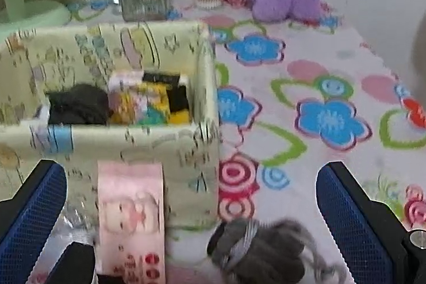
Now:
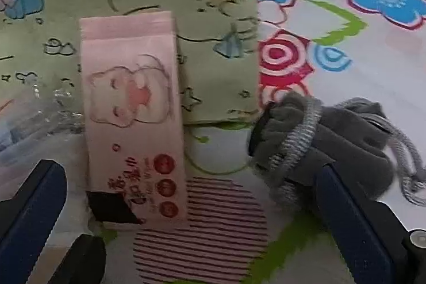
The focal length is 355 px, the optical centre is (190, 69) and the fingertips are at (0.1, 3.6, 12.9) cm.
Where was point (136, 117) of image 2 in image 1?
[135, 230]
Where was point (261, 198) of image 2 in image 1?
[215, 281]
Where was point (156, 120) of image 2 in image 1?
[148, 232]
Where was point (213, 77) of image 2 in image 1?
[186, 202]
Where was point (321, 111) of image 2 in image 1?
[257, 229]
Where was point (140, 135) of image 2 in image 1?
[137, 241]
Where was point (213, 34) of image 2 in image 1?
[188, 177]
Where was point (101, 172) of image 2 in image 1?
[109, 263]
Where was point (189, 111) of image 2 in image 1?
[168, 220]
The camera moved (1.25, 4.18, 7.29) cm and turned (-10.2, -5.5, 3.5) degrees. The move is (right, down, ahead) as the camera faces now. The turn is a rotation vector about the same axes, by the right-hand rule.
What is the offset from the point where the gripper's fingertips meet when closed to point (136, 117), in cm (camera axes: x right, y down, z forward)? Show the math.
Same point in image 1: (135, 230)
Lens distortion: too large to triangulate
Estimated depth ≈ 13.6 cm
Right of the camera = (x − centre x) × depth ÷ focal length = (136 − 190) × 13.6 ÷ 355 = -2.1 cm
Down from the camera = (y − centre y) × depth ÷ focal length = (117 − 69) × 13.6 ÷ 355 = 1.8 cm
From the fingertips = (right, down, depth) − fingertips = (-2.1, 1.8, 13.6) − (0.1, 3.6, 12.9) = (-2.2, -1.8, 0.7) cm
Between the fingers? maybe
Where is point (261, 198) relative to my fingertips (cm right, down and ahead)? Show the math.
Same point in image 1: (215, 281)
Lens distortion: too large to triangulate
Estimated depth ≈ 14.9 cm
Right of the camera ≈ 3.2 cm
Down from the camera ≈ 5.8 cm
From the fingertips = (right, down, depth) − fingertips = (3.2, 5.8, 14.9) − (0.1, 3.6, 12.9) = (3.1, 2.2, 2.0) cm
Between the fingers? no
